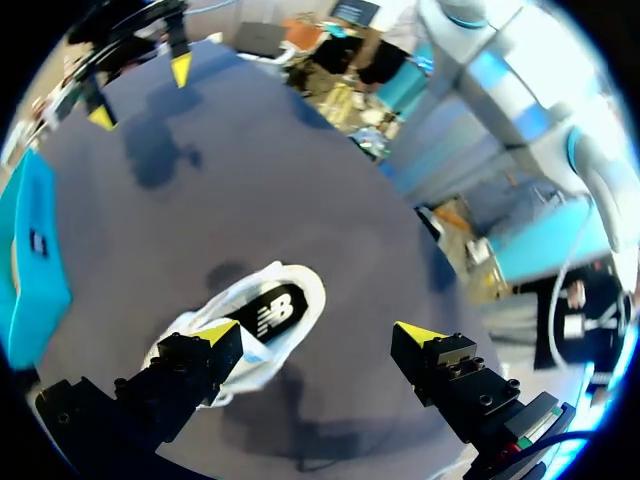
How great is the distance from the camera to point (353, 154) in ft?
1.35

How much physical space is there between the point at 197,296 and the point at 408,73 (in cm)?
237.0

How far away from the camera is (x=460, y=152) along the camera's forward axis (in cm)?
47.3

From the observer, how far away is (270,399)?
0.783ft

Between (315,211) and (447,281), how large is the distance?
1.070 ft

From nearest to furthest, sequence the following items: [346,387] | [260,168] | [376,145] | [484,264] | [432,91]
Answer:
[346,387]
[260,168]
[432,91]
[376,145]
[484,264]

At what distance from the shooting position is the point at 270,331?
8.85 inches

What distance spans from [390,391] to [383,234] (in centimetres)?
29.1

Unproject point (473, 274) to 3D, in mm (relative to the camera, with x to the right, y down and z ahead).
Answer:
(1465, 278, 1595)

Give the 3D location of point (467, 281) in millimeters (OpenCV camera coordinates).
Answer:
(1337, 327, 1536)

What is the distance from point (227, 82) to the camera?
374 millimetres

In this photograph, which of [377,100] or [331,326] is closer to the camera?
[331,326]

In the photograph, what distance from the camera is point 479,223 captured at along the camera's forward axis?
6.032ft

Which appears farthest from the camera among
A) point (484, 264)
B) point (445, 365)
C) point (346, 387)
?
point (484, 264)

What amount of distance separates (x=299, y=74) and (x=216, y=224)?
2.00m

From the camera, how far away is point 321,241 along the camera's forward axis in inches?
13.07

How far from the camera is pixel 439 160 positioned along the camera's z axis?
54.2 centimetres

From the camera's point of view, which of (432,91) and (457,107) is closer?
(457,107)

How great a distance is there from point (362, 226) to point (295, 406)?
0.32 m

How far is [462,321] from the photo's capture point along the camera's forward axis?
0.39m

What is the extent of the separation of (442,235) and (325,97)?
1.57 m

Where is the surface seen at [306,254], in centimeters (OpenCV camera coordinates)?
(-1.8, 1.4, 31.8)

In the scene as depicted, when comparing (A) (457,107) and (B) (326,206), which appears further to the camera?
(A) (457,107)
